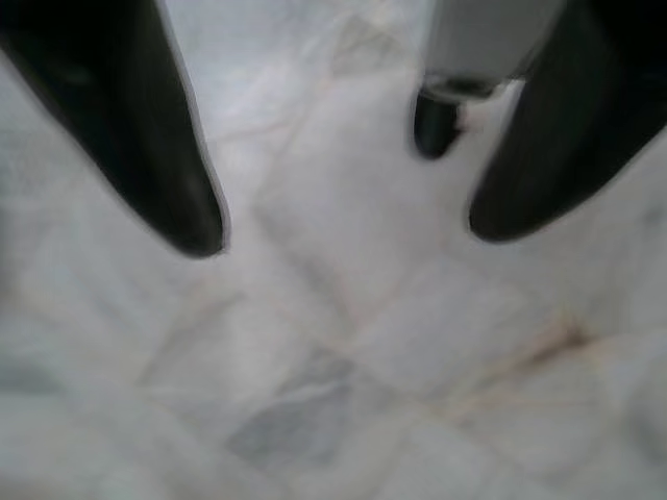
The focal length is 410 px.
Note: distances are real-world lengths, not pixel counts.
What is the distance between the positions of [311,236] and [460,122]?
0.937 ft

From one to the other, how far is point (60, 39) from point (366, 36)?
2.042ft

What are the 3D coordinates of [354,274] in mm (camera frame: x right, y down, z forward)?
(34, 33, 669)

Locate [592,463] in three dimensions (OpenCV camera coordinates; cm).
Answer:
(50.9, 41.4, 80.6)

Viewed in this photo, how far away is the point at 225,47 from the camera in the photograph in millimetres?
645

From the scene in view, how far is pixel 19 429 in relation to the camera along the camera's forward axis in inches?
34.37

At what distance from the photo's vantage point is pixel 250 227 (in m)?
0.670

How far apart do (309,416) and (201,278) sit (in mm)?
295

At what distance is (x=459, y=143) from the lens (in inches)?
24.75

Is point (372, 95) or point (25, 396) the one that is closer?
point (372, 95)

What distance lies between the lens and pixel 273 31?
2.094 feet

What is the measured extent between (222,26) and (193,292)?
1.408 feet

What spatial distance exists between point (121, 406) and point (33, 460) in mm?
244

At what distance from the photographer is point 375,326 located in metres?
0.671

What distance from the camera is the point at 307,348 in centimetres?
68.2

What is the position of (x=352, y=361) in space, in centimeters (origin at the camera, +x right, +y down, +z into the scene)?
(3.1, 17.7, 67.8)

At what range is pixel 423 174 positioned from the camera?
641 millimetres

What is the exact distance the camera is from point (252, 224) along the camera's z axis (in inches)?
26.36

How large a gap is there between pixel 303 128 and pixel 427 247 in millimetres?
270
